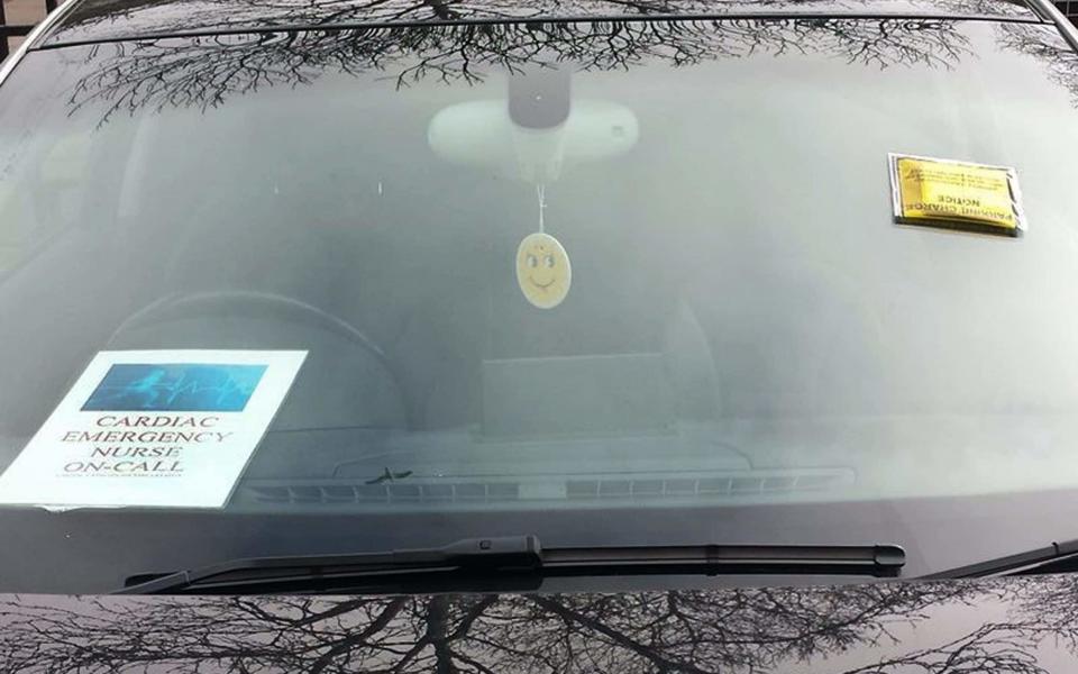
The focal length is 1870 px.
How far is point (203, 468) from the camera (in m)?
1.85
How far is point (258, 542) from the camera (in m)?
1.80
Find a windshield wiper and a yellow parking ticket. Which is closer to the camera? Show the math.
Windshield wiper: at (506, 564), depth ~ 173.9 cm
Yellow parking ticket: at (956, 194), depth ~ 207.6 cm
Compare the depths: 173.9 < 207.6
Closer to the camera: windshield wiper
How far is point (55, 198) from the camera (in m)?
2.19
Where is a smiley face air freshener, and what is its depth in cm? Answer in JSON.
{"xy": [542, 266], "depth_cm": 204.1}
